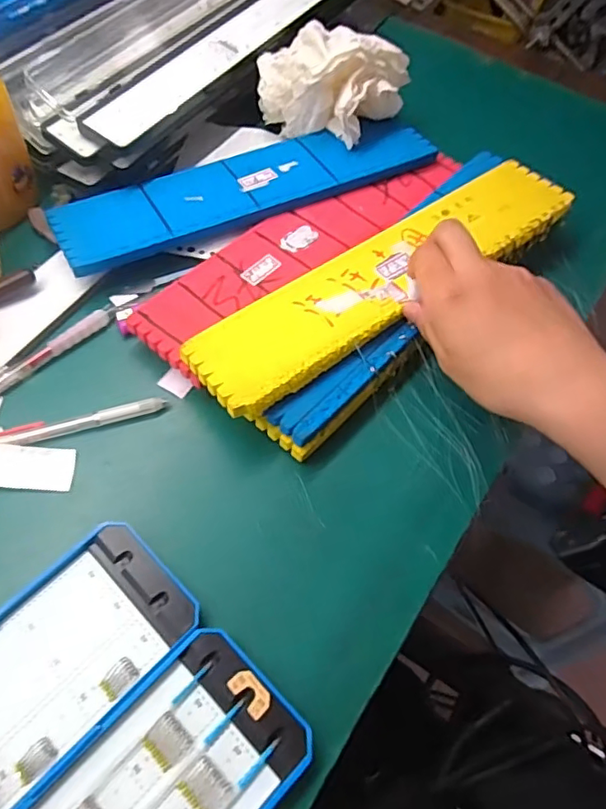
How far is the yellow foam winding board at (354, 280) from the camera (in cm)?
43.1
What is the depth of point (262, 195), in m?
0.48
